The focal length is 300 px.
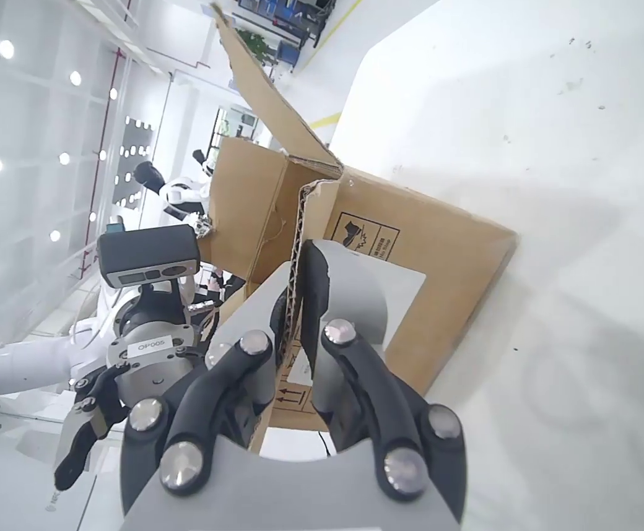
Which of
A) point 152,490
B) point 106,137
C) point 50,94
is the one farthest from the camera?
point 106,137

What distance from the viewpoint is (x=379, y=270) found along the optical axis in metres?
0.20

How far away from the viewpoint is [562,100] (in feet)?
0.78

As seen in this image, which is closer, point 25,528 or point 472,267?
point 472,267

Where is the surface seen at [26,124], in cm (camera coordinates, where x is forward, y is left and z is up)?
(379.3, 430.3, 206.6)

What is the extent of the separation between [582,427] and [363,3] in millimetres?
4112

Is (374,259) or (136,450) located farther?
(374,259)

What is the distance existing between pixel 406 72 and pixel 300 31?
5937 millimetres

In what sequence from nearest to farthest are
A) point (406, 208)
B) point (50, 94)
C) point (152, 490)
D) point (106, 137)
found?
point (152, 490), point (406, 208), point (50, 94), point (106, 137)

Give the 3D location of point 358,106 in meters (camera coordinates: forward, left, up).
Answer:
(0.685, -0.083, 0.368)

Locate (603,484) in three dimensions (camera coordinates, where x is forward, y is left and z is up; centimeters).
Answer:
(15.8, -15.9, -12.4)

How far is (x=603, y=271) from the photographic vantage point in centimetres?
18.8

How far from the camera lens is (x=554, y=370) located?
0.658ft

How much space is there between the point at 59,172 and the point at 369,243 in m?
6.72

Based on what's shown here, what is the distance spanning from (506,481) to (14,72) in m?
5.91

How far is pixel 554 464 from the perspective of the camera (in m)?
0.18

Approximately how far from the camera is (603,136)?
8.00 inches

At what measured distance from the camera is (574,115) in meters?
0.23

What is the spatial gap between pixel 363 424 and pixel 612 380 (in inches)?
7.46

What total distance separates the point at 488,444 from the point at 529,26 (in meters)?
0.38

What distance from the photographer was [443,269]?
0.22 metres

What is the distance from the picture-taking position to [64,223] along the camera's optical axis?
204.50 inches

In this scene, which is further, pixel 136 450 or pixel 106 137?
pixel 106 137
